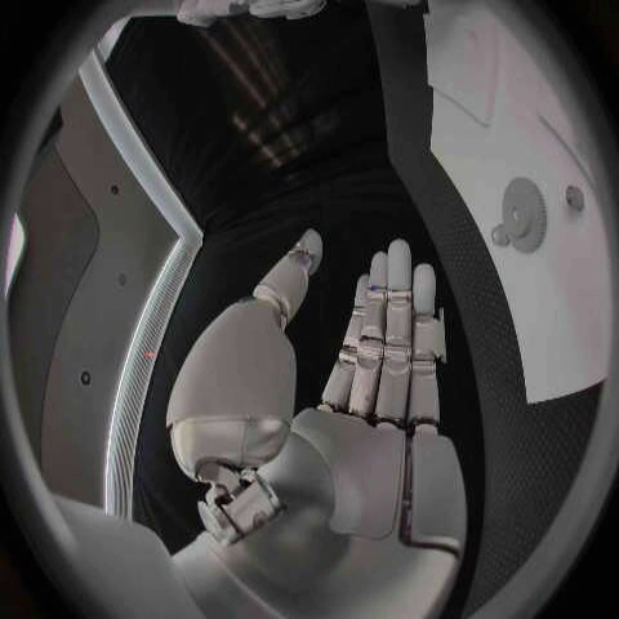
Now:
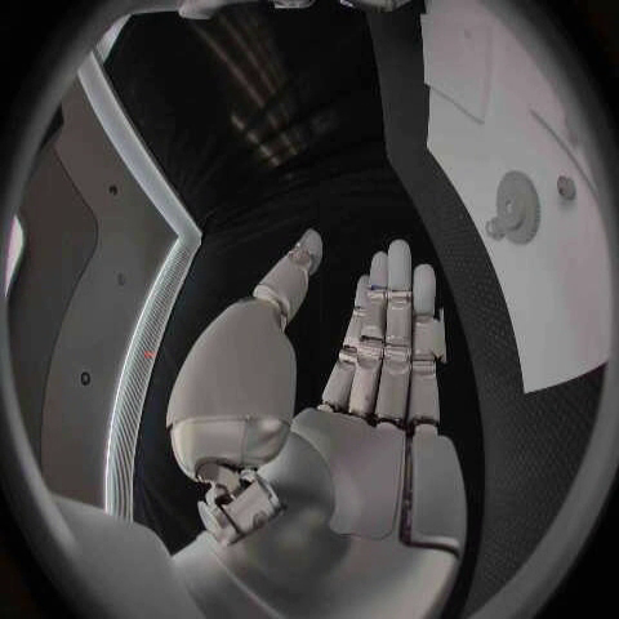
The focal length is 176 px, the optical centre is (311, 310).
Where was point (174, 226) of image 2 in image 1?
[175, 226]
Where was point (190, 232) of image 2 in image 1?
[191, 233]
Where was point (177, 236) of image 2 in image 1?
[178, 237]
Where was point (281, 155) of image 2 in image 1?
[283, 156]
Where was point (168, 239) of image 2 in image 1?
[169, 239]
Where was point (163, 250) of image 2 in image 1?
[164, 251]
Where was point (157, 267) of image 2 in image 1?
[158, 267]
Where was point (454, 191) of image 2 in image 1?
[457, 193]
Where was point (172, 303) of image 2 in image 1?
[173, 304]
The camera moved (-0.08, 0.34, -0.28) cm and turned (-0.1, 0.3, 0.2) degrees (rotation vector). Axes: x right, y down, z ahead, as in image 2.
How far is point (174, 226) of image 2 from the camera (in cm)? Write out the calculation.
In image 1: (175, 226)
Lens distortion: too large to triangulate
Estimated depth ≈ 133.8 cm
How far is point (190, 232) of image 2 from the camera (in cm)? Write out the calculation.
In image 1: (191, 233)
Lens distortion: too large to triangulate
Estimated depth ≈ 147.1 cm
